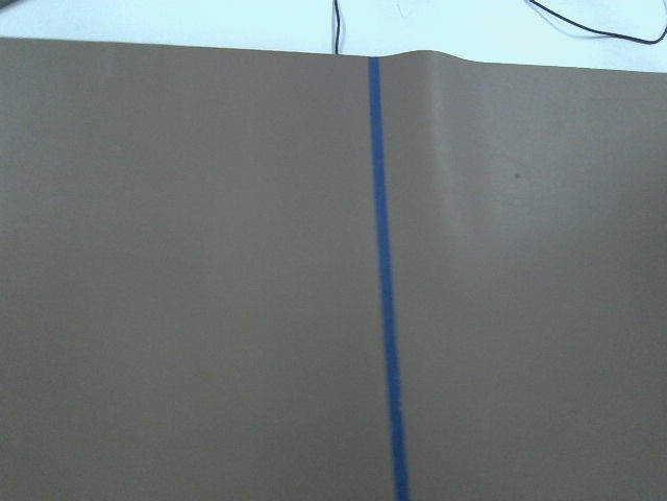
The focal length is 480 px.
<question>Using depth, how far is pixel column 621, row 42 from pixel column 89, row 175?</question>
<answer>59.8 cm.</answer>
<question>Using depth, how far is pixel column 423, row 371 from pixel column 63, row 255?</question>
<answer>28.7 cm.</answer>
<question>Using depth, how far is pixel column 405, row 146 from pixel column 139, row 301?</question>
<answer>24.8 cm.</answer>
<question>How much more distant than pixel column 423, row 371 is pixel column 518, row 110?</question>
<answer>7.3 cm.</answer>
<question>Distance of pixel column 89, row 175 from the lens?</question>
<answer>39.0 cm.</answer>
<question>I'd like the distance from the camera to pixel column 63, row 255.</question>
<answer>37.1 cm.</answer>
